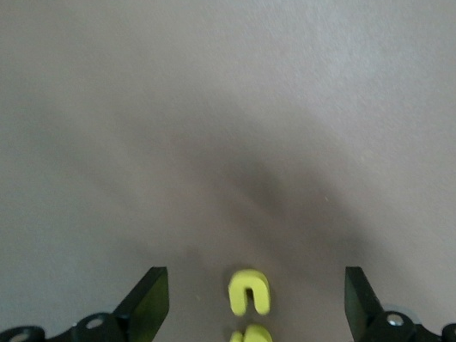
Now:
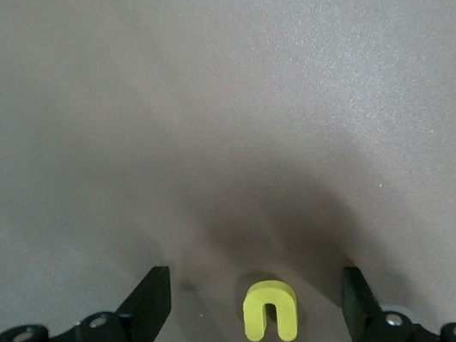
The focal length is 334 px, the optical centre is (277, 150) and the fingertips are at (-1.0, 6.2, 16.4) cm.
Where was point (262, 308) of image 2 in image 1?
[243, 291]
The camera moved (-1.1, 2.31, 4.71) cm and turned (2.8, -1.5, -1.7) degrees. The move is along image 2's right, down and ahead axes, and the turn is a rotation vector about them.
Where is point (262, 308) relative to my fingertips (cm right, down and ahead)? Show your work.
In image 1: (243, 291)
Lens distortion: small
With the camera's turn undone = (243, 291) rotated by (-2.8, 1.5, 1.7) degrees = (247, 309)
Disparity in x = 247 - 262 = -15 px
Pixels from centre = 247 - 277 = -30 px
Depth = (focal length * move right - pixels from centre * move ahead) / disparity = (334 * (-1.1) - (-30) * 4.71) / (-15) = (-367.4 - (-141.3)) / (-15) = -226.1 / (-15) = 15.1 cm
Right of the camera = (x - centre x) * depth / focal length = (262 - 277) * 15.1 / 334 = -0.7 cm
Down from the camera = (y - centre y) * depth / focal length = (308 - 150) * 15.1 / 334 = 7.1 cm
From the fingertips = (right, down, depth) - fingertips = (-0.7, 7.1, 15.1) - (-1.0, 6.2, 16.4) = (0.3, 0.9, -1.3) cm
Would the fingertips close on that exact spot? yes
